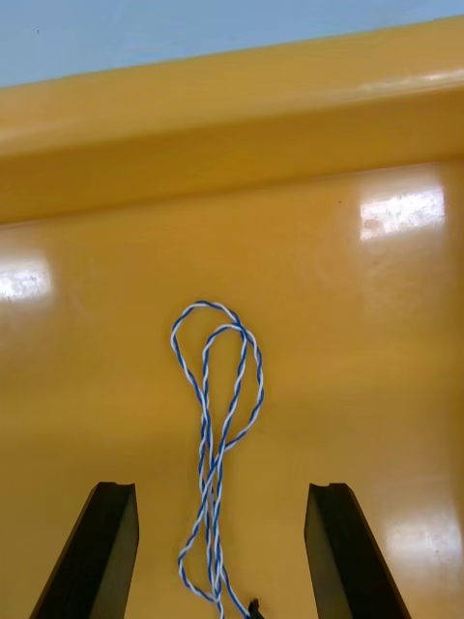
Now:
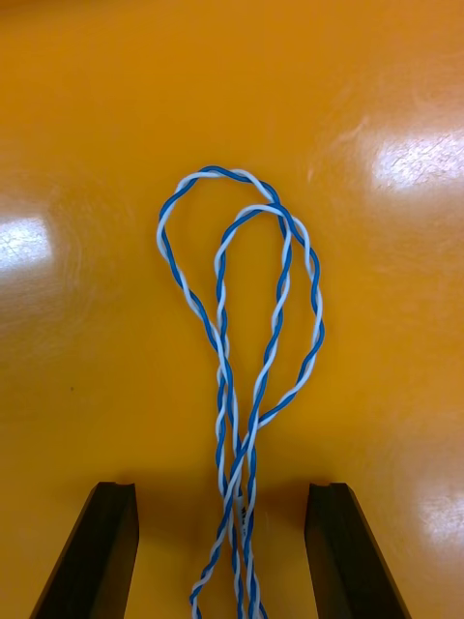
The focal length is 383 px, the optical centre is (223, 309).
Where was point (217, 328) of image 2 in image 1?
[202, 391]
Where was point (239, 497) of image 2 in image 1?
[211, 494]
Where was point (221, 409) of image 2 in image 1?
[203, 438]
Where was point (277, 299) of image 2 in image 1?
[238, 375]
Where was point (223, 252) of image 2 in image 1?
[207, 349]
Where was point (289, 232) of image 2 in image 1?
[245, 339]
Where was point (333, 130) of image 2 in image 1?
[270, 284]
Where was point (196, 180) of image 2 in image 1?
[193, 308]
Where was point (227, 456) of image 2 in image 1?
[205, 467]
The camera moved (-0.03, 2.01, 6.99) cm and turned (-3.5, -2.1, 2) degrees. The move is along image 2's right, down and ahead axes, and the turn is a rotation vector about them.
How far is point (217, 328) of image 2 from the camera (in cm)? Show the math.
In image 1: (202, 391)
Lens distortion: small
Without the rotation = (202, 391) rotated by (3.5, 2.1, -2) degrees = (219, 367)
Shift in y = 367 - 328 = 39 px
Pixels from centre = 367 - 309 = 58 px
Depth = (focal length * move down - pixels from centre * move ahead) / shift = (383 * 2.01 - 58 * 6.99) / 39 = (769.83 - 405.42) / 39 = 364.41 / 39 = 9.3 cm
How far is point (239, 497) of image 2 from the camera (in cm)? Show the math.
In image 1: (211, 494)
Lens distortion: small
Without the rotation = (211, 494) rotated by (3.5, 2.1, -2) degrees = (231, 466)
Shift in y = 466 - 497 = -31 px
Pixels from centre = 466 - 309 = 157 px
Depth = (focal length * move down - pixels from centre * move ahead) / shift = (383 * 2.01 - 157 * 6.99) / (-31) = (769.83 - 1097.43) / (-31) = -327.6 / (-31) = 10.6 cm
